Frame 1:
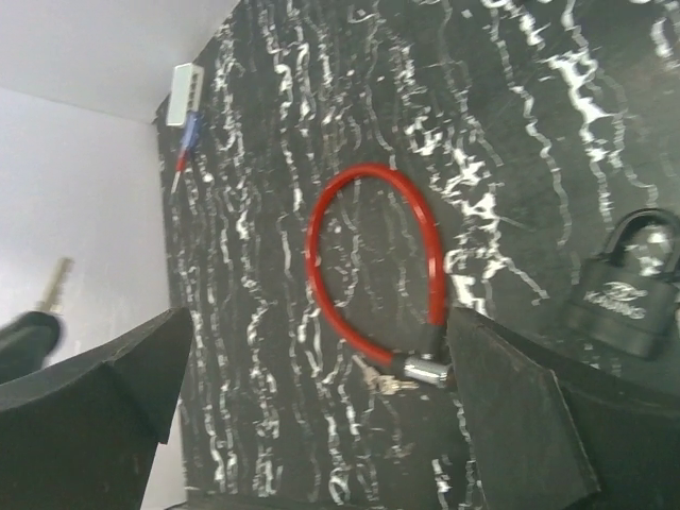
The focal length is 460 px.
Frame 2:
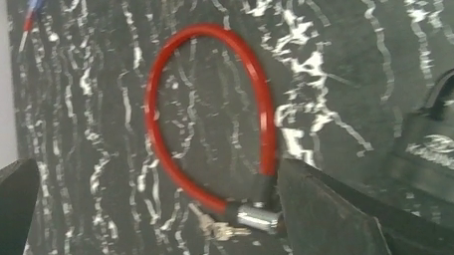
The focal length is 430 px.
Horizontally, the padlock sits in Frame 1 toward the right.
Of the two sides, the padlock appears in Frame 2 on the right.
